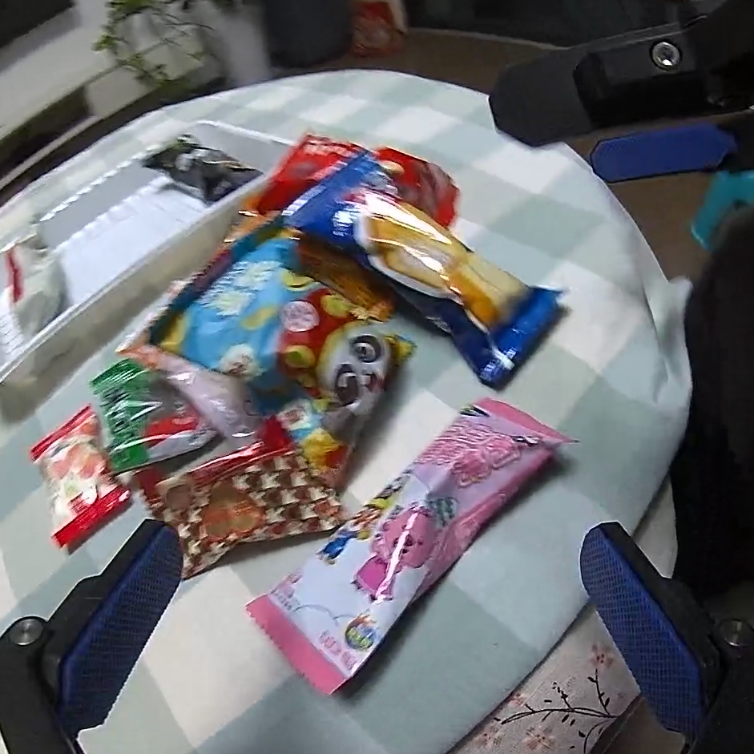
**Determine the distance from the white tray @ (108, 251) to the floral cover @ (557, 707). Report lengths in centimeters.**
40.2

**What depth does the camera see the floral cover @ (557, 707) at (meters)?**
0.133

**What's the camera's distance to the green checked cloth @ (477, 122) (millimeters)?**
356

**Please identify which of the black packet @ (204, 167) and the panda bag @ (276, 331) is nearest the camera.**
panda bag

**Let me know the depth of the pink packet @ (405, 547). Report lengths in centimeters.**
14.8

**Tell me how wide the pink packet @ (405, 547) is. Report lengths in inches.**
1.4

